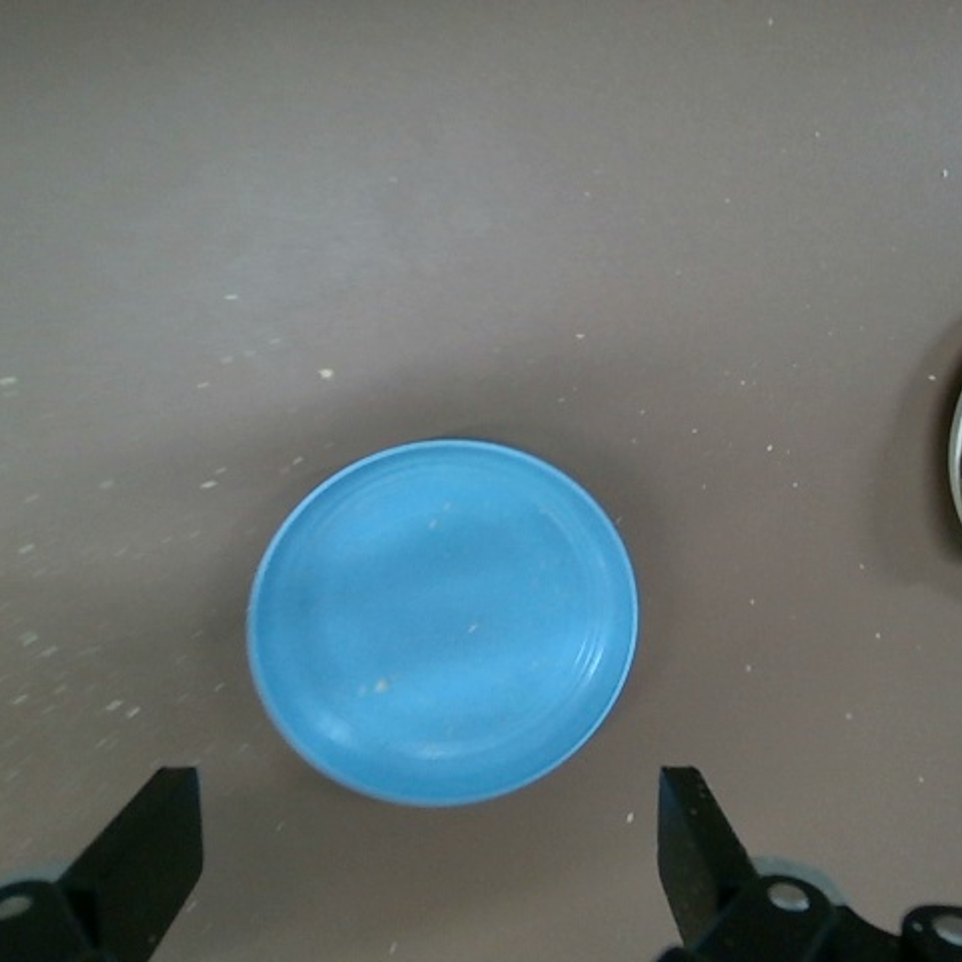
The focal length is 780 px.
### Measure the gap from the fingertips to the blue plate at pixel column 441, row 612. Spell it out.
Twenty-five centimetres

